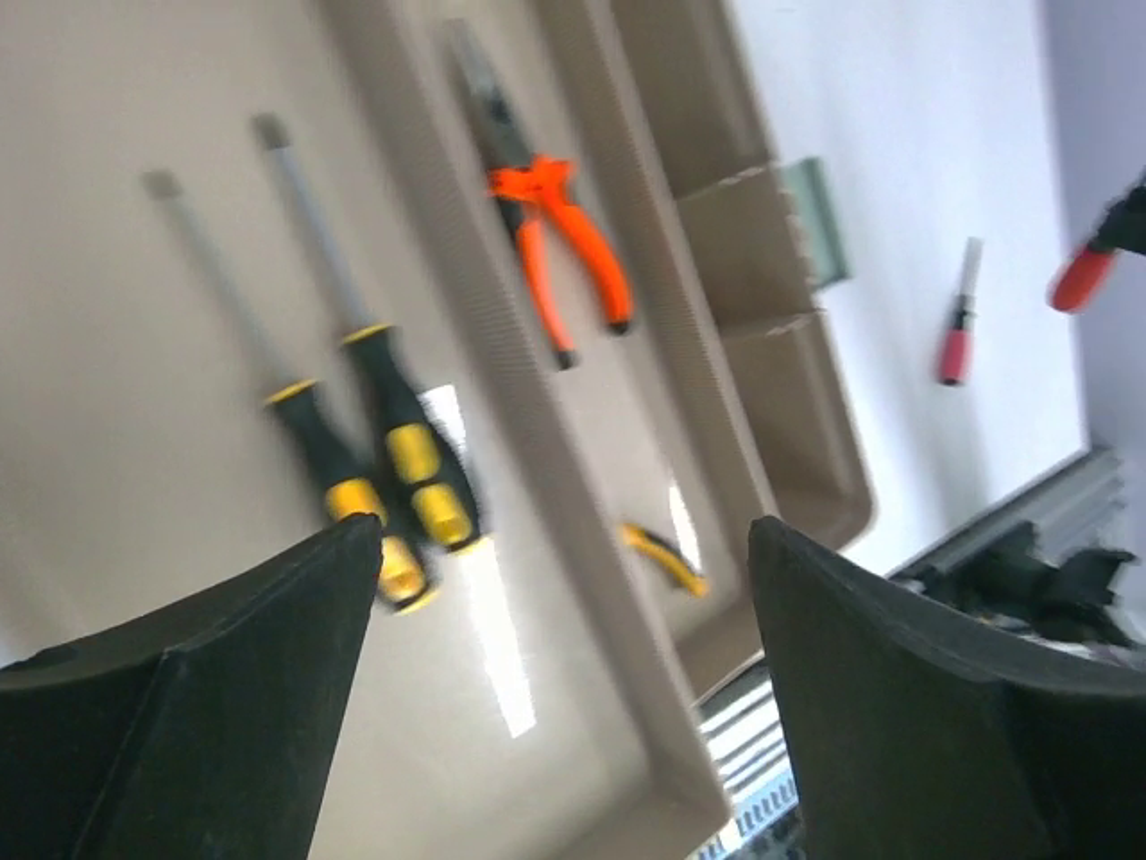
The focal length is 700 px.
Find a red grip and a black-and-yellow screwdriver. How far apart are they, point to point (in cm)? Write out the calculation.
Red grip: at (1080, 278), depth ≈ 40.6 cm
Black-and-yellow screwdriver: at (407, 583), depth ≈ 23.1 cm
Gap in the image plane ≈ 38.1 cm
Depth gap = 40.6 − 23.1 = 17.5 cm
Distance = √(gap in the image plane² + depth gap²) = √(38.1² + 17.5²) = 41.9 cm
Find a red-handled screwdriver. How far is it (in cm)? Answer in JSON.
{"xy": [957, 341], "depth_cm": 70.0}
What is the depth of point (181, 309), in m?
0.214
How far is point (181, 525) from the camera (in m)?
0.217
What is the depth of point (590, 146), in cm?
34.4
